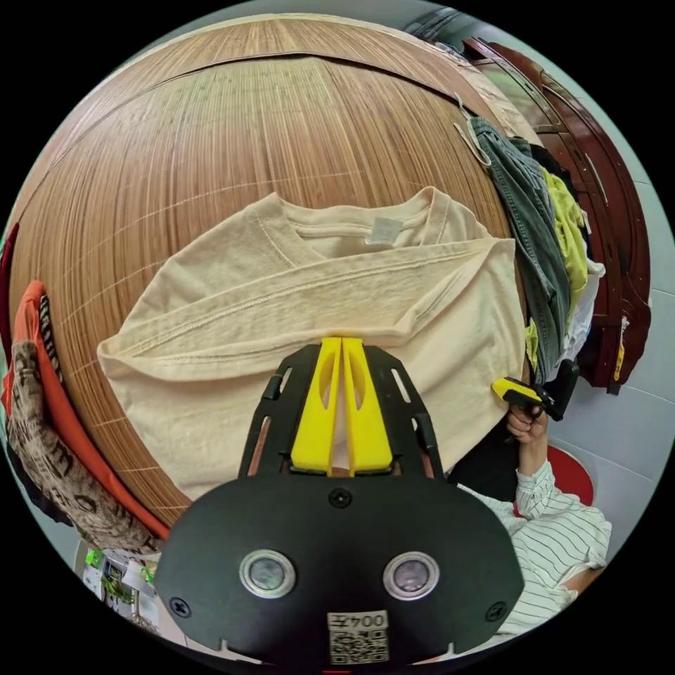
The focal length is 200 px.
- depth to the spot at pixel (372, 352): 11.0 cm
- closer to camera (the spot at pixel (490, 396) vs the spot at pixel (492, 244)): The spot at pixel (492, 244)
- the spot at pixel (275, 295) camera range: 17.6 cm
- the spot at pixel (372, 352) distance from the spot at pixel (473, 305): 23.7 cm
